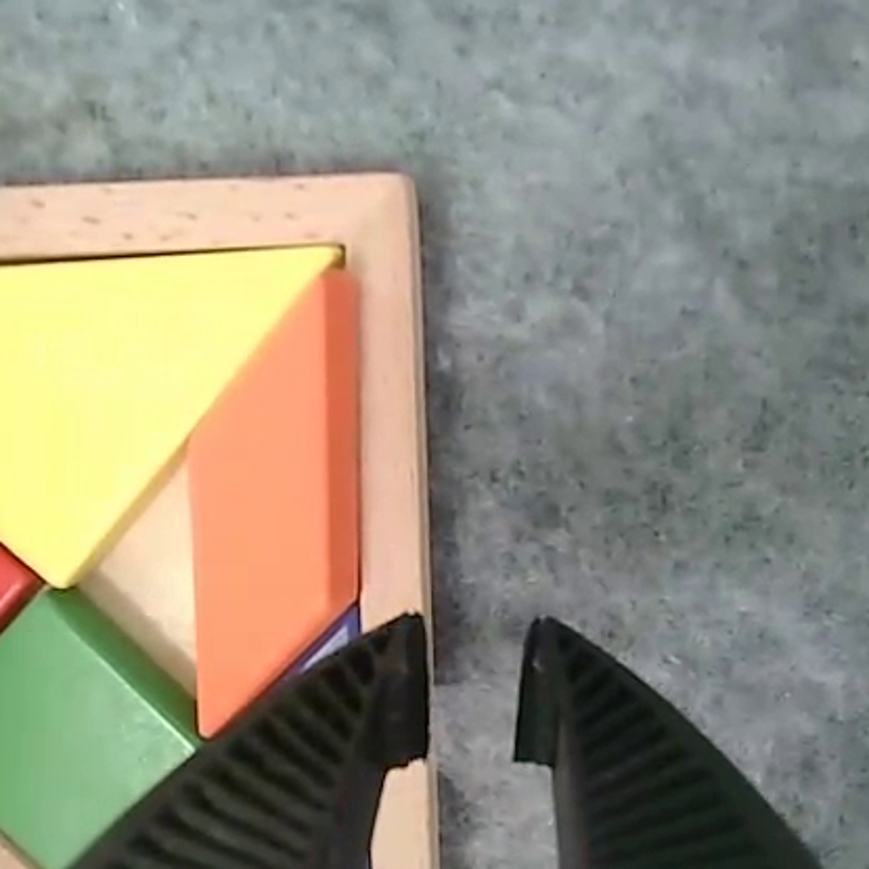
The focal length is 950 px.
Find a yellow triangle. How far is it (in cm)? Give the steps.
Location: (36, 388)
Edge pixels: (71, 261), (90, 562)
Span in the image = √((90 − 71)² + (562 − 261)²) = 302 px
True span ≈ 4.7 cm
Distance = focal length × true span ÷ span in the image = 950 × 4.7 ÷ 302 = 14.8 cm
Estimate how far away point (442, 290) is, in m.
0.150
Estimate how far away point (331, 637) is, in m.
0.148
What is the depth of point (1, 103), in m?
0.152
